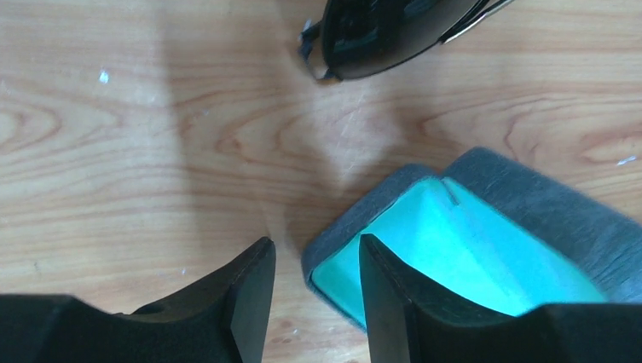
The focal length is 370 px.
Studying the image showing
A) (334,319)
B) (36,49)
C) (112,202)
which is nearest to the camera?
(36,49)

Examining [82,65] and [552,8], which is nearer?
[82,65]

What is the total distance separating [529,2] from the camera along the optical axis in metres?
0.132

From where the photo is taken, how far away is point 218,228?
0.144 m

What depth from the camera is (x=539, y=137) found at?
15.9 cm

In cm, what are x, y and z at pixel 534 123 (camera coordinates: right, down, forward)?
(8.9, -2.4, 15.5)

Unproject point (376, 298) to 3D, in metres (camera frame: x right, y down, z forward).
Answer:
(0.015, 0.032, 0.101)

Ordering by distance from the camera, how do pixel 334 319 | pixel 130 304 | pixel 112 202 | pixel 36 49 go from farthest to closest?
pixel 334 319 → pixel 130 304 → pixel 112 202 → pixel 36 49

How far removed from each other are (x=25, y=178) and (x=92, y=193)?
20 millimetres

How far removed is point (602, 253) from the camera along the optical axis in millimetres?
79

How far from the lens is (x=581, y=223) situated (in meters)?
0.084

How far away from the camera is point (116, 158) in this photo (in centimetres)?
12.4

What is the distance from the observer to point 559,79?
14.8cm

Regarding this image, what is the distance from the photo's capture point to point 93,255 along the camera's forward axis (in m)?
0.137

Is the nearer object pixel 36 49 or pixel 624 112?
pixel 36 49

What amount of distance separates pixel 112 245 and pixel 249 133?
68 millimetres

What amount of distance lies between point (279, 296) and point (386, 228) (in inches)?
2.26

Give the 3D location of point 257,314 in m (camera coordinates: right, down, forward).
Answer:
(-0.019, 0.040, 0.109)

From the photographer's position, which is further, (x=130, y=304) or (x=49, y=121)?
(x=130, y=304)

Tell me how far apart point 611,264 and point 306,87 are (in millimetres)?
97

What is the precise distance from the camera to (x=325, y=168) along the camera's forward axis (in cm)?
14.3

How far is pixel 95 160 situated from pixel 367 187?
10.0 cm

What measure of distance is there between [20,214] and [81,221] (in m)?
0.019
